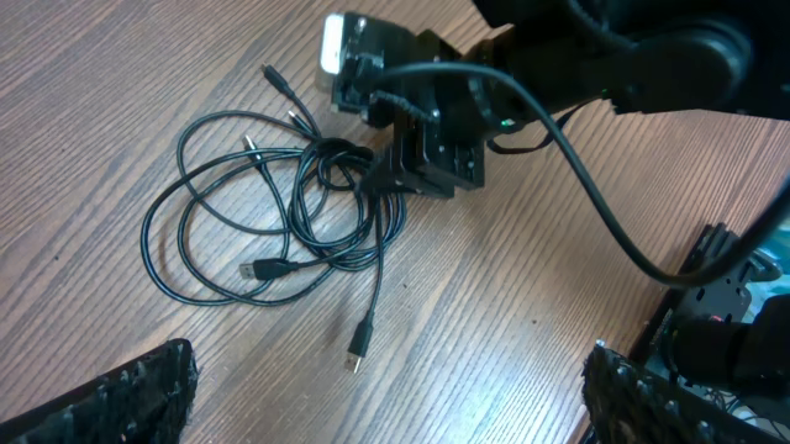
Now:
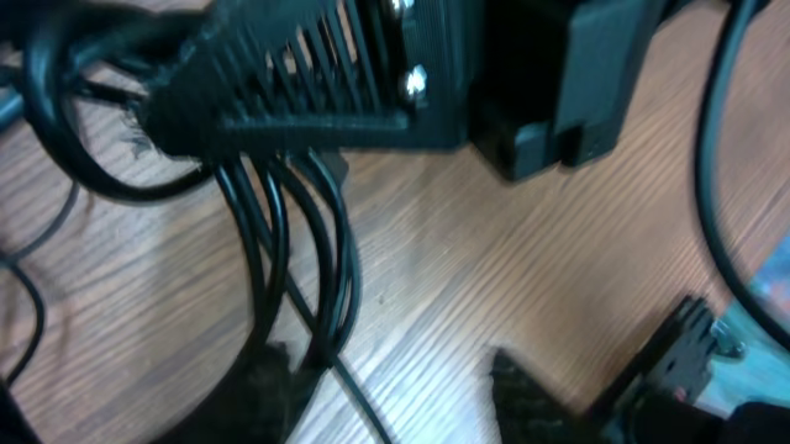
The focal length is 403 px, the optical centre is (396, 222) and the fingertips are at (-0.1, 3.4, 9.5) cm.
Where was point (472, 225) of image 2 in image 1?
[470, 205]
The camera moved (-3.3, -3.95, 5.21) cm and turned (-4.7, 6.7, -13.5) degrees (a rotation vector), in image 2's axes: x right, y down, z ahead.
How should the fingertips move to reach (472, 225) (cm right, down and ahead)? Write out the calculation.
Same point in image 1: (470, 205)
Lens distortion: small
Without the rotation = (470, 205) rotated by (4.7, -6.7, 13.5) degrees = (429, 185)
Shift in x = 429 − 472 = -43 px
Pixels from centre = 429 − 396 = 33 px
Depth = (focal length × move right − pixels from centre × move ahead) ÷ shift = (403 × (-3.3) − 33 × 5.21) ÷ (-43) = (-1329.9 − 171.93) ÷ (-43) = -1501.83 ÷ (-43) = 34.9 cm
Right of the camera = (x − centre x) × depth ÷ focal length = (472 − 396) × 34.9 ÷ 403 = 6.6 cm
Down from the camera = (y − centre y) × depth ÷ focal length = (225 − 222) × 34.9 ÷ 403 = 0.3 cm
Offset = (right, down, depth) − fingertips = (6.6, 0.3, 34.9) − (-0.1, 3.4, 9.5) = (6.7, -3.1, 25.4) cm
Between the fingers? no
